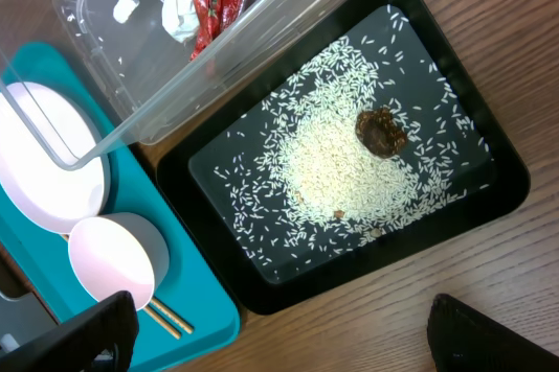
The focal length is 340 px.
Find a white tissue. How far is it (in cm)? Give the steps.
Location: (180, 17)
Edge pixels: (162, 21), (198, 21)
Apparent span = 198 - 162 = 36 px
True span ≈ 3.1 cm
Depth = focal length * true span / apparent span = 340 * 3.1 / 36 = 29.3 cm
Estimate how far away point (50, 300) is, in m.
0.505
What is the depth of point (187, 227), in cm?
33.4
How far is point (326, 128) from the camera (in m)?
0.296
